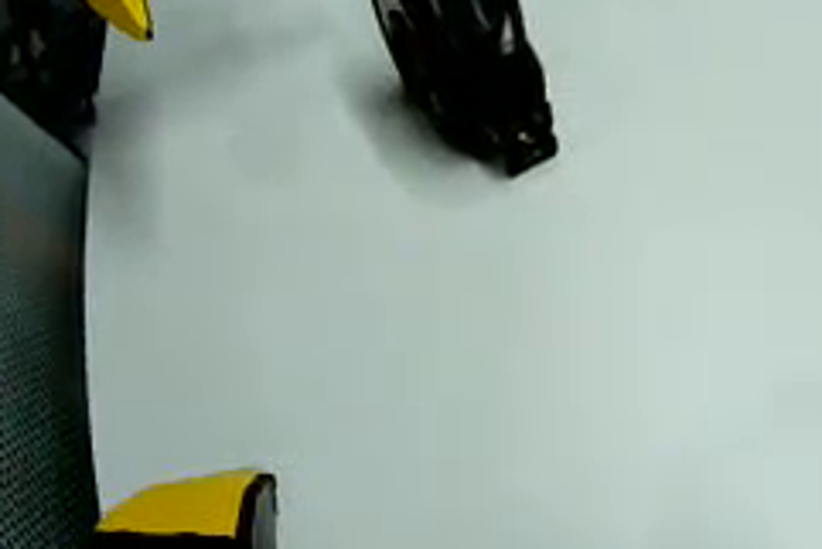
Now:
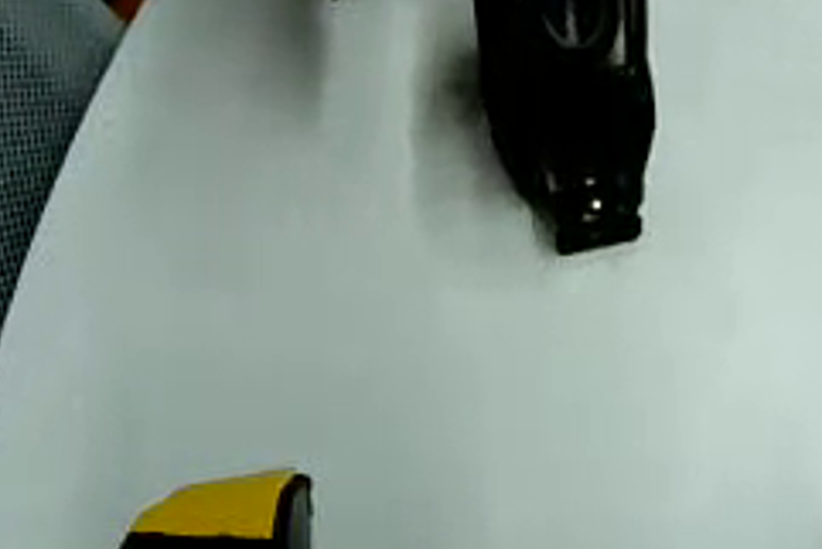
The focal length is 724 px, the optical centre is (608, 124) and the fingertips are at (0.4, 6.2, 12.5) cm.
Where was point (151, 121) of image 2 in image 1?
[154, 200]
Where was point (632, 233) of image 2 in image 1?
[553, 151]
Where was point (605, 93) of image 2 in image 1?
[505, 70]
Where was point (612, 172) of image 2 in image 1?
[528, 115]
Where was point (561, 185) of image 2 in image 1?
[498, 133]
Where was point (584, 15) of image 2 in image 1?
[487, 6]
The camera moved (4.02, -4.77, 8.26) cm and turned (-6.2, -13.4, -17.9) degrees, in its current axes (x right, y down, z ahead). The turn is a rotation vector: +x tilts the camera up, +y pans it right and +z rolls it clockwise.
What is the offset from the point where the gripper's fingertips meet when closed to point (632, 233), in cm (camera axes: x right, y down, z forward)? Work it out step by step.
In image 1: (553, 151)
Lens distortion: small
With the camera's turn undone = (553, 151) rotated by (6.2, 13.4, 17.9) degrees = (727, 82)
Parallax in y = 82 - 233 = -151 px
Pixels from centre = 82 - 124 = -42 px
Depth = (focal length × move down - pixels from centre × move ahead) / parallax = (724 × (-4.77) - (-42) × 8.26) / (-151) = (-3453.48 - (-346.92)) / (-151) = -3106.56 / (-151) = 20.6 cm
Right of the camera = (x - centre x) × depth / focal length = (632 - 608) × 20.6 / 724 = 0.7 cm
Down from the camera = (y - centre y) × depth / focal length = (233 - 124) × 20.6 / 724 = 3.1 cm
From the fingertips = (right, down, depth) - fingertips = (0.7, 3.1, 20.6) - (0.4, 6.2, 12.5) = (0.3, -3.1, 8.1) cm
Between the fingers? no
